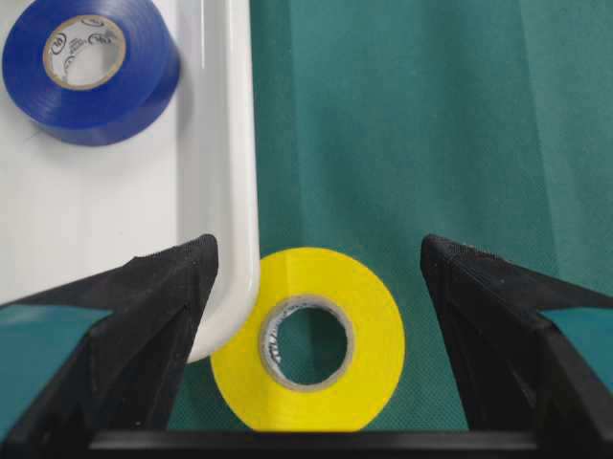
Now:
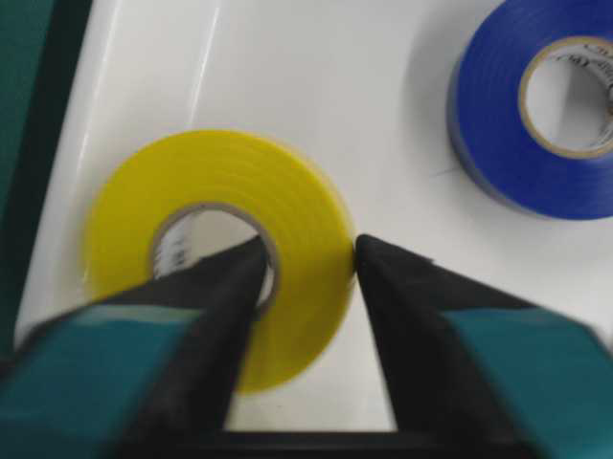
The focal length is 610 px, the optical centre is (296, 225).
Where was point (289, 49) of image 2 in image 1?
out of view
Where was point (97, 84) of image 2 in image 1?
out of view
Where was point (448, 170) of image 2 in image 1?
[33, 135]
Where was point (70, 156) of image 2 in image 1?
out of view
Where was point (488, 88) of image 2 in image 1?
[22, 65]
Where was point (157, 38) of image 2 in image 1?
out of view
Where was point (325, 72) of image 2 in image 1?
out of view
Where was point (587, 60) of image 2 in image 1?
[102, 36]
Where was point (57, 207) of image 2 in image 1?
out of view
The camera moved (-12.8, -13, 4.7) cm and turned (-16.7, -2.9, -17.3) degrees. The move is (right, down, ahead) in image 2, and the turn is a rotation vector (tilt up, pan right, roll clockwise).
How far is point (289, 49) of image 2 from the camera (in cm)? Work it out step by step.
Match in image 1: out of view, so can't triangulate
Depth ≈ 21.0 cm
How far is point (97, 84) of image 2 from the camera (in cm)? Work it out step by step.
Match in image 1: out of view, so can't triangulate
Depth ≈ 19.2 cm
